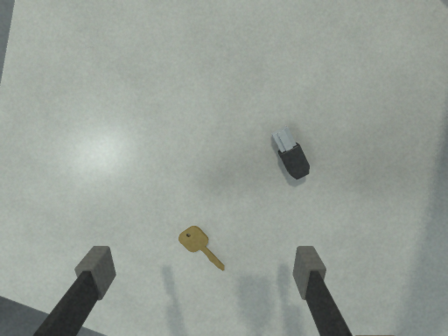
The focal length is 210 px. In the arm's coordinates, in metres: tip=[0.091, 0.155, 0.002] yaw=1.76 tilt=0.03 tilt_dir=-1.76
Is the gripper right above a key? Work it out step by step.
Key: at (199, 243)
Where the gripper would land: (213, 201)
Offset right in the image ≈ -0.013 m
Offset up in the image ≈ -0.041 m
Image right, in the arm's axes = (cos(yaw), sin(yaw)) = (cos(1.76), sin(1.76)) = (-0.188, 0.982)
Image up, in the arm's axes = (-sin(yaw), cos(yaw)) = (-0.982, -0.188)
Move = offset right × image right + offset up × image up = -0.013 × (-0.188, 0.982) + (-0.041) × (-0.982, -0.188) = (0.043, -0.005) m
New position = tip + move = (0.091, 0.155) + (0.043, -0.005) = (0.134, 0.150) m
Length of the move = √(0.043² + (-0.005)²) = 0.043 m
Lined up (within 0.02 m)? 0.043 ≥ 0.02, so no
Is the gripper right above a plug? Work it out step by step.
Plug: at (290, 153)
Where the gripper would land: (213, 201)
Offset right in the image ≈ 0.057 m
Offset up in the image ≈ 0.046 m
Image right, in the arm's axes = (cos(yaw), sin(yaw)) = (cos(1.76), sin(1.76)) = (-0.188, 0.982)
Image up, in the arm's axes = (-sin(yaw), cos(yaw)) = (-0.982, -0.188)
Move = offset right × image right + offset up × image up = 0.057 × (-0.188, 0.982) + 0.046 × (-0.982, -0.188) = (-0.056, 0.047) m
New position = tip + move = (0.091, 0.155) + (-0.056, 0.047) = (0.035, 0.202) m
Length of the move = √((-0.056)² + 0.047²) = 0.073 m
Lined up (within 0.02 m)? 0.073 ≥ 0.02, so no
